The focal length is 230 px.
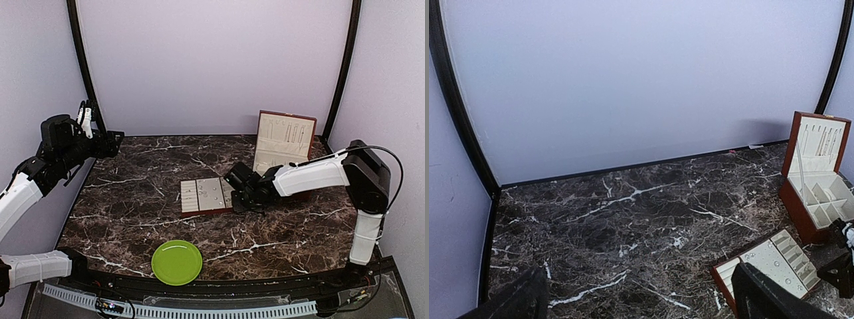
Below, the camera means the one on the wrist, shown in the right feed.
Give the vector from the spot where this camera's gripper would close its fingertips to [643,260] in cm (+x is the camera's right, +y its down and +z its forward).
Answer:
(1.2, 13.8, 31.6)

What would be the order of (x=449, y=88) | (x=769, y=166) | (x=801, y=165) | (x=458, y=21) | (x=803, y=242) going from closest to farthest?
(x=458, y=21) < (x=449, y=88) < (x=803, y=242) < (x=801, y=165) < (x=769, y=166)

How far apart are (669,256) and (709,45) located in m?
0.481

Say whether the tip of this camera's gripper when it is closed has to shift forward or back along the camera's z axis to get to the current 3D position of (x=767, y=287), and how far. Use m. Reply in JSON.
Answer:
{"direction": "back", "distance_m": 0.027}

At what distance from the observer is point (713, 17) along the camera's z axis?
43.8cm

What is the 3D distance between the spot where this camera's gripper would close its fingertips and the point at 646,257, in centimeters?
34.9

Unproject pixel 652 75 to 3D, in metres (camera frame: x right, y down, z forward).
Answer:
(0.038, -0.195, 0.501)

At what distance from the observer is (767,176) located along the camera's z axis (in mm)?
596

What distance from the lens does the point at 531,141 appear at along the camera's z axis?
52.4 centimetres

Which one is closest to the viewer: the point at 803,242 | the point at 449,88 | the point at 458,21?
the point at 458,21

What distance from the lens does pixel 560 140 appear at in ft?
1.785

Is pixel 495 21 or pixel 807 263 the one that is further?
pixel 807 263

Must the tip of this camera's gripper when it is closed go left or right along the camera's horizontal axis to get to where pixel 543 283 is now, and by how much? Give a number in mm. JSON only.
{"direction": "left", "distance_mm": 45}

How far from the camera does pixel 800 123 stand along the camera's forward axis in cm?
45.1

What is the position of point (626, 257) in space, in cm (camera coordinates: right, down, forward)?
(-1.8, 18.7, 41.3)

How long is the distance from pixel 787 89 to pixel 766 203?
1.339 feet

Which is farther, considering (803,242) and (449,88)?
(803,242)

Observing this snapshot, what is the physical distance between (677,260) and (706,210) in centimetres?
14.9

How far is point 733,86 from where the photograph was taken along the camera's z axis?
57.3cm

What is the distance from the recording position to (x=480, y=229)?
0.453 meters

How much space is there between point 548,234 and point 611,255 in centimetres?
14.4

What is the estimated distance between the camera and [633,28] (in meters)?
0.422

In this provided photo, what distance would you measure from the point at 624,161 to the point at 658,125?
0.142m

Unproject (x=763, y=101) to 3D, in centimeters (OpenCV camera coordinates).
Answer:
(40.9, -18.8, 63.2)

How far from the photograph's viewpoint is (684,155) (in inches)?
26.95

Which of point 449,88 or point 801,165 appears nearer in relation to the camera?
point 449,88

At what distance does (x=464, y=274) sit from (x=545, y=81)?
0.445 m
